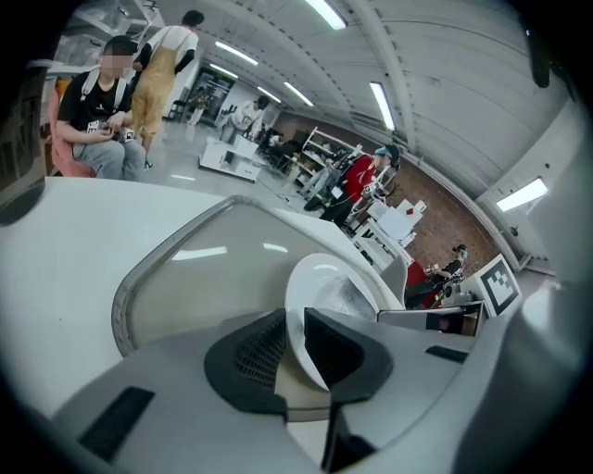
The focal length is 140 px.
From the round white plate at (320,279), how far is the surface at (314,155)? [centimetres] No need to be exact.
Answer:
It's about 480 centimetres.
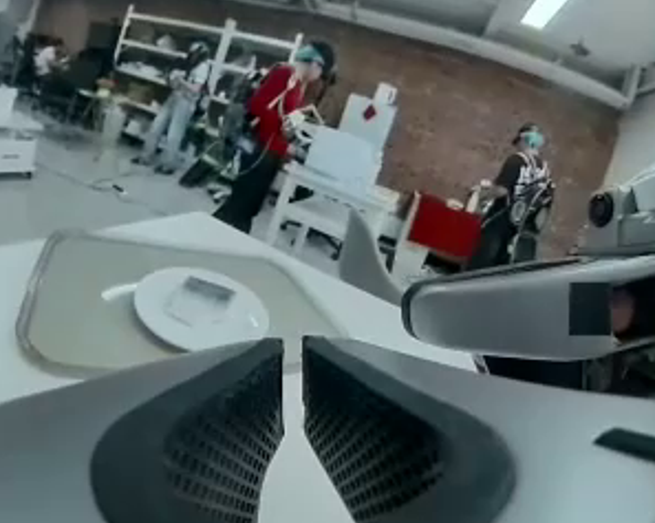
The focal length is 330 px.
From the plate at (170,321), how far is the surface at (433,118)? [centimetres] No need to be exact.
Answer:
It's about 395 centimetres.
